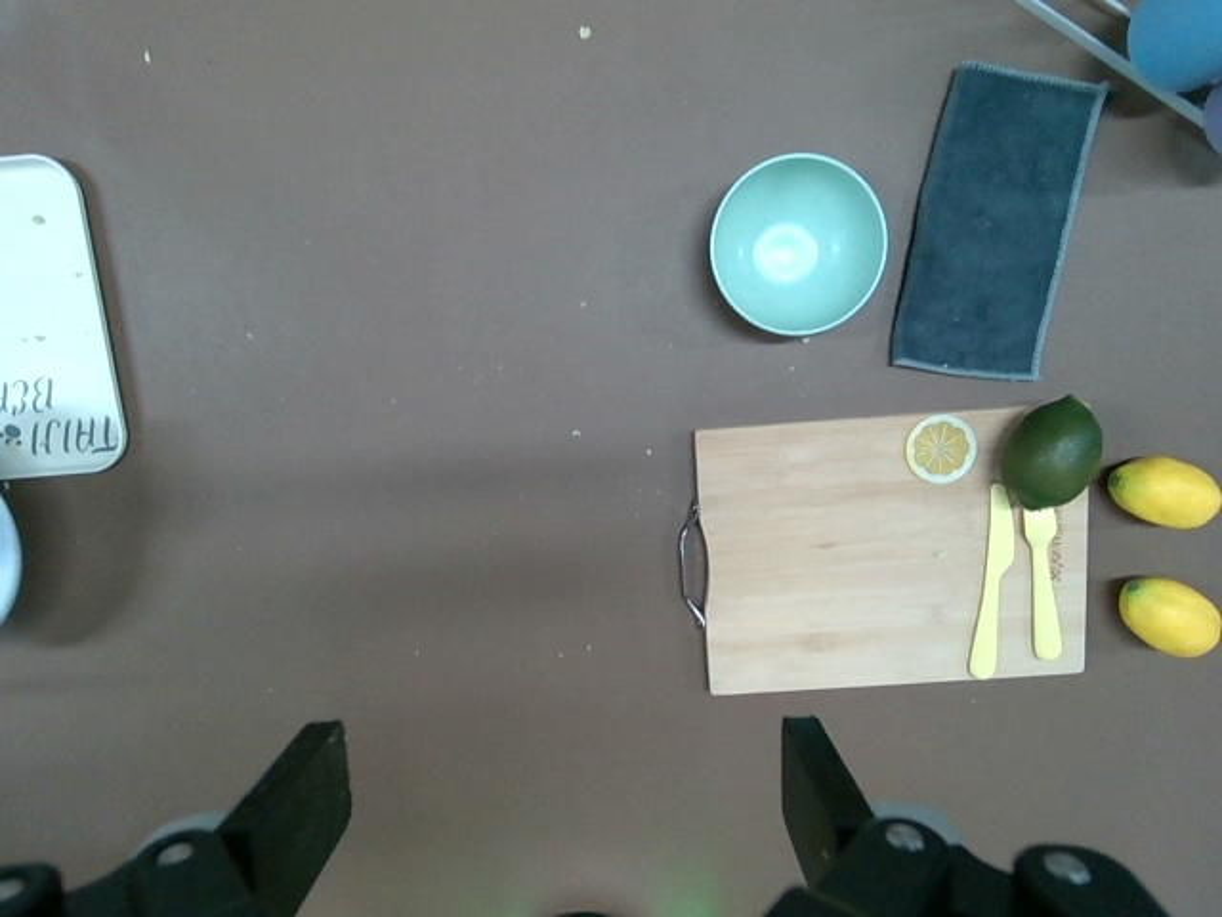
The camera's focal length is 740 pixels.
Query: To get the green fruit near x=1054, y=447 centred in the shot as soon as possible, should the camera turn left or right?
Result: right
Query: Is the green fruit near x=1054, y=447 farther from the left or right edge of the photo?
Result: left
